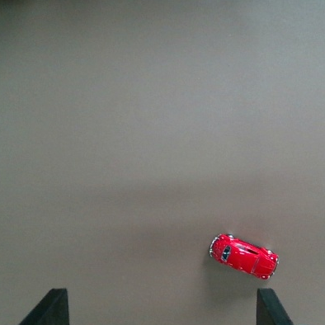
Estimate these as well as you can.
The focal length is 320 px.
the toy at (244, 256) grasp width: 5 cm
the toy at (244, 256) real-world length: 11 cm
